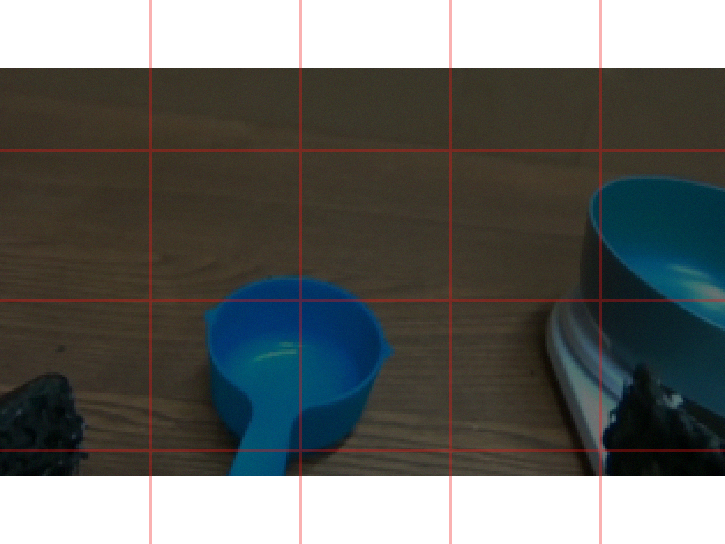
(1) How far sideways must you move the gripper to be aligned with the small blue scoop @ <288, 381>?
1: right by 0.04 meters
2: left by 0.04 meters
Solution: 2
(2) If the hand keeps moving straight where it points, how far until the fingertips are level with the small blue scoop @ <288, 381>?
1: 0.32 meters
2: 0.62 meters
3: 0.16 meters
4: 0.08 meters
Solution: 3
